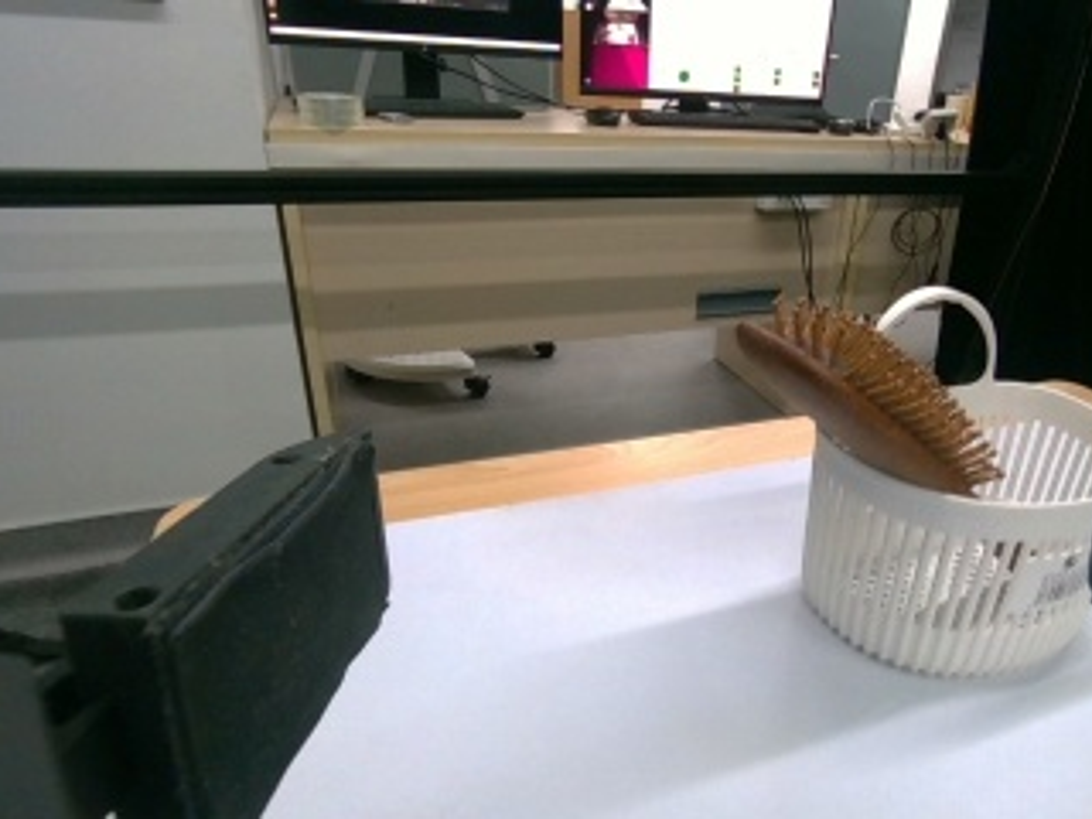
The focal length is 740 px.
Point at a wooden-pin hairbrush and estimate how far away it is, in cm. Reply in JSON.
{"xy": [878, 400], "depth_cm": 28.2}
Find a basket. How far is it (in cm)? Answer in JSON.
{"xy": [943, 571], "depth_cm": 31.6}
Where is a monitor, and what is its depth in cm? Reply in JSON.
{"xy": [704, 56], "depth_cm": 174.0}
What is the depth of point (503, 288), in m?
1.483
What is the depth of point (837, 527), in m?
0.345
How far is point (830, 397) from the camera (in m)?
0.276
